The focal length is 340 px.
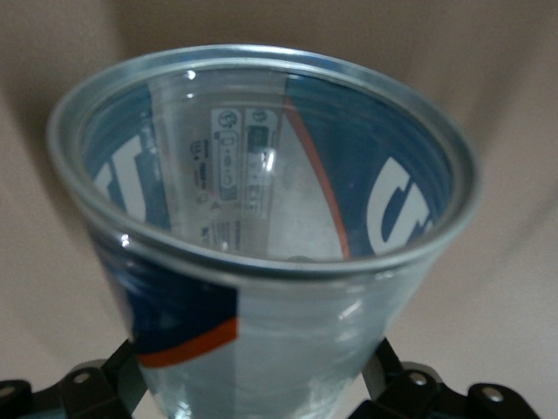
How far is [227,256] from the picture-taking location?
0.280ft

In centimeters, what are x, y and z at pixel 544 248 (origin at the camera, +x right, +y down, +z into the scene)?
(12.6, 1.7, 16.0)

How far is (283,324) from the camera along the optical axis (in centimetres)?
9.7

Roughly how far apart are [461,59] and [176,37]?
80 mm

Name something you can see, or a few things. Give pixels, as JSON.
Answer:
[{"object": "clear can", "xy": [261, 253]}]

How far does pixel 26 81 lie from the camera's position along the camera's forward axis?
0.296 feet

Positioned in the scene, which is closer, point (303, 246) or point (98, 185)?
point (98, 185)

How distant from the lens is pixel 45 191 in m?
0.113

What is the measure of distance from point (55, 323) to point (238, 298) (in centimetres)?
13.2

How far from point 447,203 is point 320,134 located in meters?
0.061

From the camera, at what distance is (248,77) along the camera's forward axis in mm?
105

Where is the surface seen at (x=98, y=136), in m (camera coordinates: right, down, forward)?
(-0.056, -0.023, 0.102)

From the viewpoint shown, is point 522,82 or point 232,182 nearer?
point 522,82

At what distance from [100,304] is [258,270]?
0.371ft

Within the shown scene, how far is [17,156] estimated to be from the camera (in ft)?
0.337

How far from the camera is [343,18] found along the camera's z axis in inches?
3.66

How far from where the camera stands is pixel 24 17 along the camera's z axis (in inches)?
3.16
